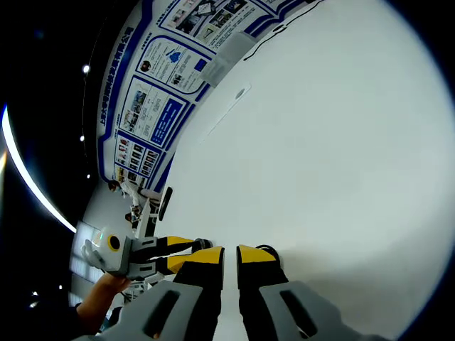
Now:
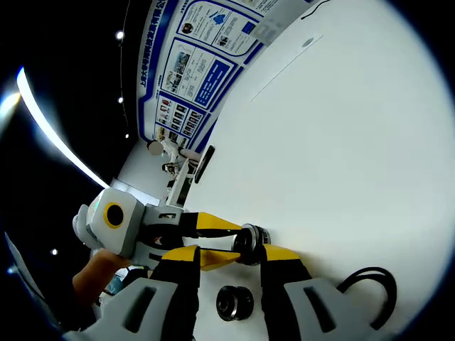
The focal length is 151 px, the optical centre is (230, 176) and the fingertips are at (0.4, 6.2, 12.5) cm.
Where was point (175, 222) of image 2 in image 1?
[154, 245]
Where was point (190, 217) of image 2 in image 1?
[163, 240]
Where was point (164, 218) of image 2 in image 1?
[146, 244]
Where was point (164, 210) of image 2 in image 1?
[144, 240]
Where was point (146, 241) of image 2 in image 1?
[137, 260]
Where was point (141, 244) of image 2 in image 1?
[132, 264]
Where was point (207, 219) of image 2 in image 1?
[173, 240]
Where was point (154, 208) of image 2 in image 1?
[137, 240]
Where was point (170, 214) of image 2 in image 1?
[150, 241]
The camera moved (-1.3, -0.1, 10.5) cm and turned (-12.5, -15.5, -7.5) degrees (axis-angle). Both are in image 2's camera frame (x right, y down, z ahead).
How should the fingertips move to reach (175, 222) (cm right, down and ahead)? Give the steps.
In image 1: (154, 245)
Lens distortion: too large to triangulate
Depth by eye: about 15.5 cm
Right of the camera: about -6.2 cm
Down from the camera: about 5.1 cm
From the fingertips = (right, down, depth) - fingertips = (-6.2, 5.1, 15.5) - (0.4, 6.2, 12.5) = (-6.6, -1.1, 3.0) cm
Would the fingertips close on that exact spot? no
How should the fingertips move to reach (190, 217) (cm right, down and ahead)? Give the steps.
In image 1: (163, 240)
Lens distortion: too large to triangulate
Depth by eye: about 15.6 cm
Right of the camera: about -4.3 cm
Down from the camera: about 4.5 cm
From the fingertips = (right, down, depth) - fingertips = (-4.3, 4.5, 15.6) - (0.4, 6.2, 12.5) = (-4.7, -1.7, 3.1) cm
Would the fingertips close on that exact spot? no
